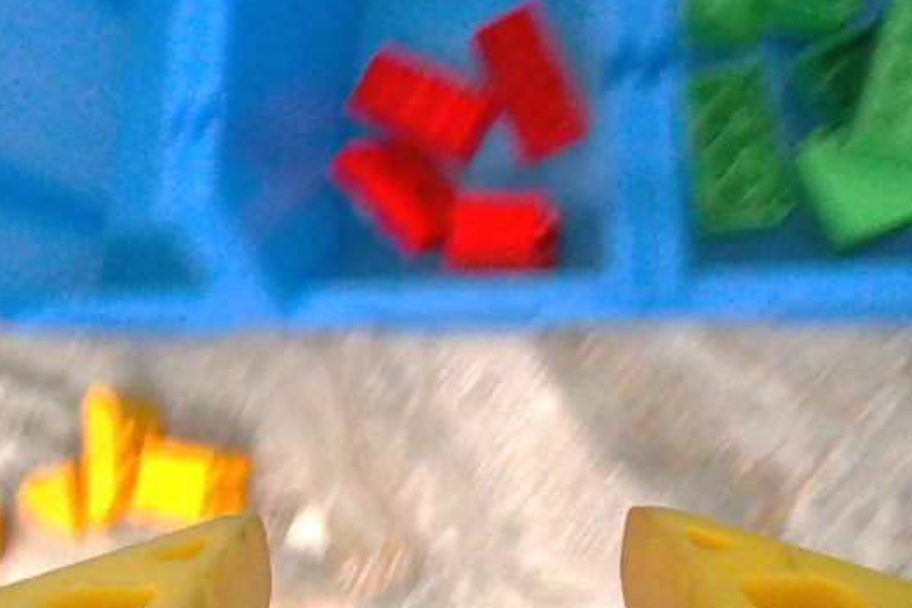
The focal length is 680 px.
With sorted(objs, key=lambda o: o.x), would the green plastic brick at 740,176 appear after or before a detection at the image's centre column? After
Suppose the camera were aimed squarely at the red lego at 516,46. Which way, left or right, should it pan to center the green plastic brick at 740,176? Right
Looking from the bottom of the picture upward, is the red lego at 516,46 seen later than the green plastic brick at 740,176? Yes
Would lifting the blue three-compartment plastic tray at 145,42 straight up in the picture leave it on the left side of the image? Yes
